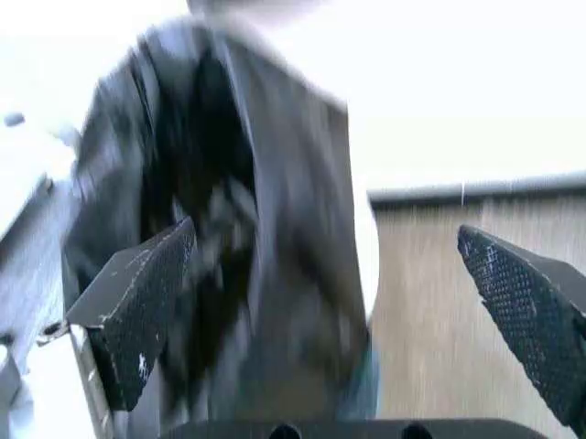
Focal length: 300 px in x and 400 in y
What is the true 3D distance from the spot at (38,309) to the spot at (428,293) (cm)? 100.8 centimetres.
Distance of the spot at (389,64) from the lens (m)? 0.428 metres.
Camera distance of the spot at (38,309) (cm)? 82.7 centimetres.
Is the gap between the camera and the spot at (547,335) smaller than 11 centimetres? Yes.
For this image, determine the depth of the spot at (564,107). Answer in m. 0.408 metres.
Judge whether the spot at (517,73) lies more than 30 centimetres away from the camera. Yes.
